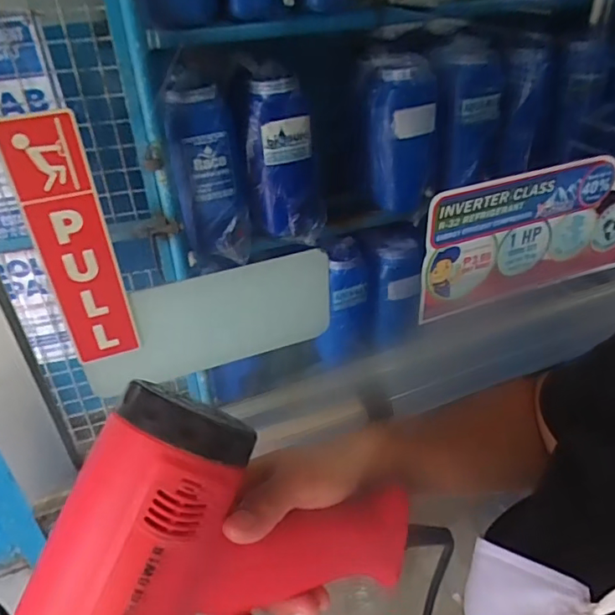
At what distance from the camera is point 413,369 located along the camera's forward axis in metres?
0.618

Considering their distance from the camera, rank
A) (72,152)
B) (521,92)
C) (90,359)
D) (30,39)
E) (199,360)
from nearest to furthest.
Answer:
1. (72,152)
2. (90,359)
3. (199,360)
4. (30,39)
5. (521,92)

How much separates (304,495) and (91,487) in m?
0.112

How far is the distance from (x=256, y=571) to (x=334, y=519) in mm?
51

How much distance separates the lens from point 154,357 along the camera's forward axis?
0.465 metres

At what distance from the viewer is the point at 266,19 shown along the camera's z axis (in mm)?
1195

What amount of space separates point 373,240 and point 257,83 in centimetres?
53.7

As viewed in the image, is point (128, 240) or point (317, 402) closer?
point (317, 402)

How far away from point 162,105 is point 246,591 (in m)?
1.142

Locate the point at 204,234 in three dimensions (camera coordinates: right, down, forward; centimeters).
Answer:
(-26.6, -18.8, 136.2)

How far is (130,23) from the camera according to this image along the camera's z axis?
1111mm

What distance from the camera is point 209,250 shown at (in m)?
1.396

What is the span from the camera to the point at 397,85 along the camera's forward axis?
142.0cm

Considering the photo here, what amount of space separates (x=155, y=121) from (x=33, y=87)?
24.6cm

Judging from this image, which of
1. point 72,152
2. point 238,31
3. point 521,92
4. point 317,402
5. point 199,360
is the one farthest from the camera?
point 521,92

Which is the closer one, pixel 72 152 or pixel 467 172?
pixel 72 152

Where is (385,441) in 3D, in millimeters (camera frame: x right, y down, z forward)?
(53, 93, 365)

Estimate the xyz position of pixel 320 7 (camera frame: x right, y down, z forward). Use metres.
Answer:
(0.031, -0.728, 1.285)

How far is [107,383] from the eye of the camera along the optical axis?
456 mm

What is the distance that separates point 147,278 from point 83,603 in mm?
1173

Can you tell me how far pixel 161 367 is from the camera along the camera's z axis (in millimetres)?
473

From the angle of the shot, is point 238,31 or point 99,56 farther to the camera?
point 238,31

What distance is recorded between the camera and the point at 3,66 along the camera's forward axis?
1.050 m
